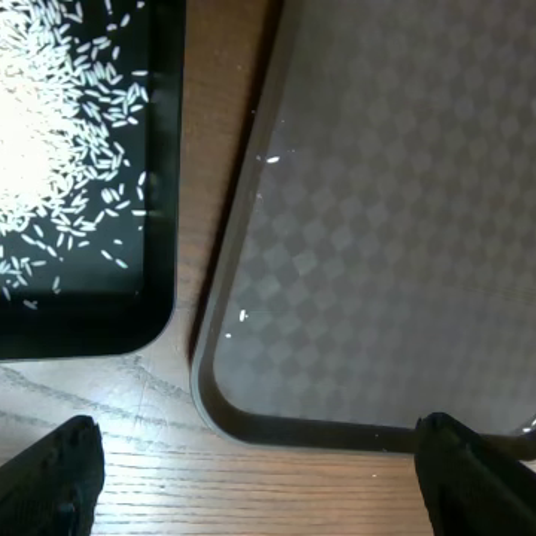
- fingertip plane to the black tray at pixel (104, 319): 0.130 meters
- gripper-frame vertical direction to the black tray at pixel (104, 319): down
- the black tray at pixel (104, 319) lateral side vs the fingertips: left
